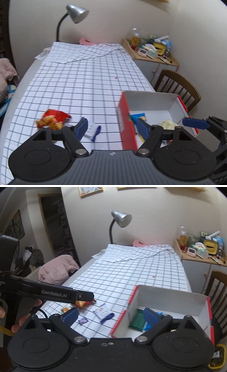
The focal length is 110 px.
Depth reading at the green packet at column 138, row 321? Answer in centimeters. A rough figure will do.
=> 36 cm
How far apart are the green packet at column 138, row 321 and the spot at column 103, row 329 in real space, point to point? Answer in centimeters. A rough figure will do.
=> 13 cm
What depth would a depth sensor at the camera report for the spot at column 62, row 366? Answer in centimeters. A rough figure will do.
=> 3 cm
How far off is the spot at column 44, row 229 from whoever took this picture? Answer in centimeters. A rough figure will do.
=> 169 cm
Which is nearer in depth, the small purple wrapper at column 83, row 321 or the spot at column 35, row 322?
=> the spot at column 35, row 322
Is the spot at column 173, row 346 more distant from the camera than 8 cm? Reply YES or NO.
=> NO
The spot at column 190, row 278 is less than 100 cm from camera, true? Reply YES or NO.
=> YES
